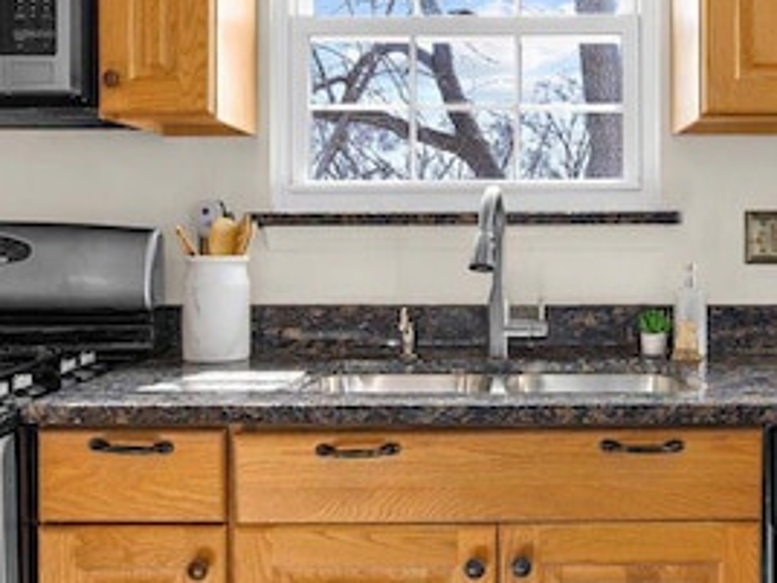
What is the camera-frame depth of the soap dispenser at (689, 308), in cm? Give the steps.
Edges: (690, 263), (689, 364)
Real size across the line of sight ≈ 21.5 cm
Size in the image = √((690 - 689)² + (364 - 263)²) = 101 px
Focal length ≈ 1180 px
Depth = focal length · real size / size in the image = 1180 · 21.5 / 101 = 251.2 cm
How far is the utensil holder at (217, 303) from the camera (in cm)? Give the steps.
Edges: (215, 255), (215, 365)
Real size across the line of sight ≈ 22.6 cm
Size in the image = 365 - 255 = 110 px
Depth = focal length · real size / size in the image = 1180 · 22.6 / 110 = 242.4 cm
